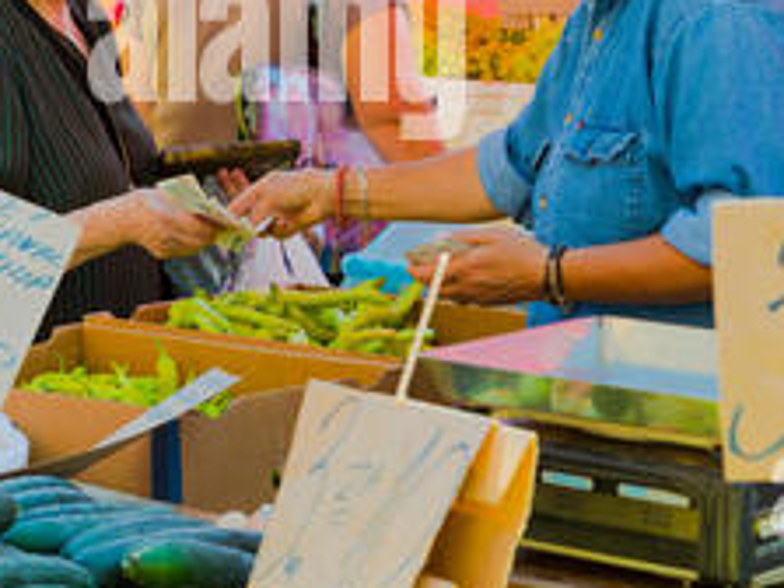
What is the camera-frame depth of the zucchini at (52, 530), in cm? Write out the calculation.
Edge pixels: (10, 528), (95, 528)
Physical size across the line of sight ≈ 11.7 cm
Size in pixels = 95 − 10 = 85 px
Focal length ≈ 1980 px
Depth = focal length × physical size ÷ size in pixels = 1980 × 11.7 ÷ 85 = 272.5 cm
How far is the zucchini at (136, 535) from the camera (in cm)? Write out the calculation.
Edge pixels: (58, 553), (208, 521)
Physical size across the line of sight ≈ 20.8 cm
Size in pixels = √((208 − 58)² + (553 − 521)²) = 153 px
Depth = focal length × physical size ÷ size in pixels = 1980 × 20.8 ÷ 153 = 269.2 cm
